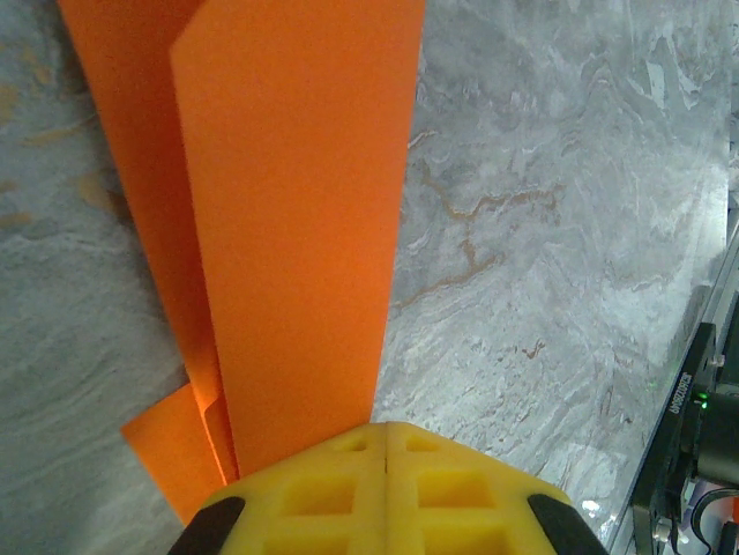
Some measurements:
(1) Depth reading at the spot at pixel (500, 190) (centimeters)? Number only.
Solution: 12.6
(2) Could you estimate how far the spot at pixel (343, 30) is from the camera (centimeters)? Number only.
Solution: 7.2
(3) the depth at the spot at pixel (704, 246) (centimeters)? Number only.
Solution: 36.2
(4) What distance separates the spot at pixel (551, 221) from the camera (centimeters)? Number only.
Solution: 15.2
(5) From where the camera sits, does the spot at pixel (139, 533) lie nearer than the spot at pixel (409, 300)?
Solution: Yes.
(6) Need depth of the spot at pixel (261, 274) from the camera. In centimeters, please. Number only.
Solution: 6.9
